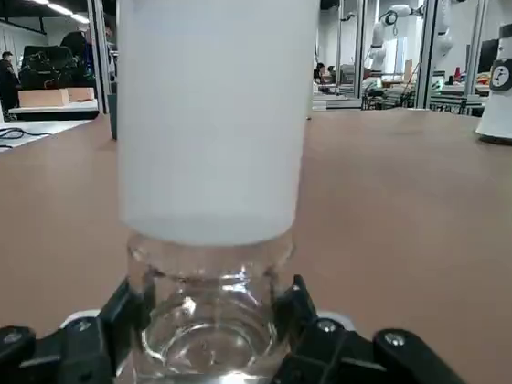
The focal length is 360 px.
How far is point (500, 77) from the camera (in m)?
0.64
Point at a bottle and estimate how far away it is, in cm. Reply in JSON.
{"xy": [216, 19], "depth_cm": 9.8}
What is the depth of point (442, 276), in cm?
22.8
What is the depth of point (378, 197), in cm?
38.3
